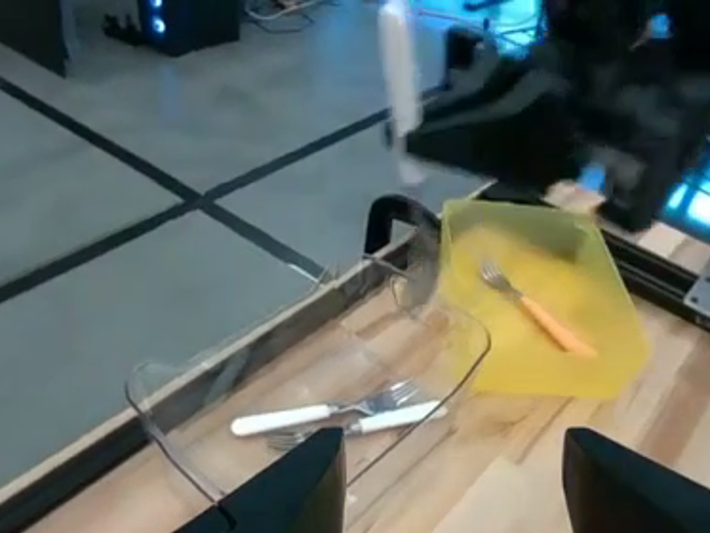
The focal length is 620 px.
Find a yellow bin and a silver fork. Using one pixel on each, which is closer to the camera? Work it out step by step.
Yellow bin: at (537, 240), depth ≈ 78.4 cm
Silver fork: at (427, 408), depth ≈ 57.8 cm
Compare the depths: 57.8 < 78.4
Closer to the camera: silver fork
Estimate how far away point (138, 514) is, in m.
0.471
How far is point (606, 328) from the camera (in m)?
0.661
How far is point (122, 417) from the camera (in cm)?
51.6
